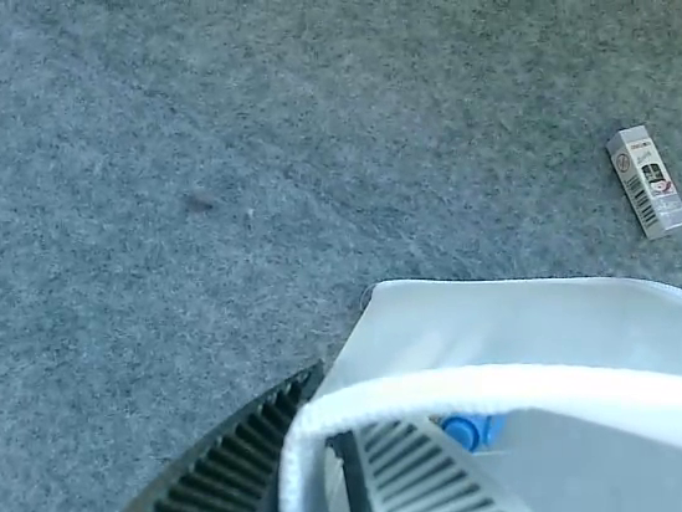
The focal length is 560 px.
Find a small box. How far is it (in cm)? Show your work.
Location: (650, 183)
Edges: (622, 129), (669, 231)
Apparent span = √((669 − 622)² + (231 − 129)²) = 112 px
Physical span ≈ 5.9 cm
Distance = focal length × physical span / apparent span = 560 × 5.9 / 112 = 29.5 cm
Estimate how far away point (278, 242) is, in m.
0.291
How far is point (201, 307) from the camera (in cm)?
28.1
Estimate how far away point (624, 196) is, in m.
0.300
